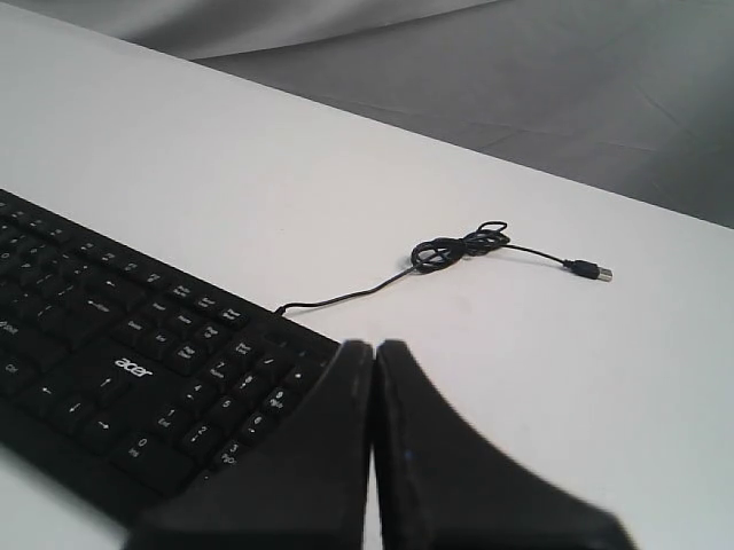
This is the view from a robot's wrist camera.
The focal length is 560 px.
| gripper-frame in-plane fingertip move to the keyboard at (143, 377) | 11.8 centimeters left; 9.5 centimeters down. |
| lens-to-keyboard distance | 30.3 centimeters. |
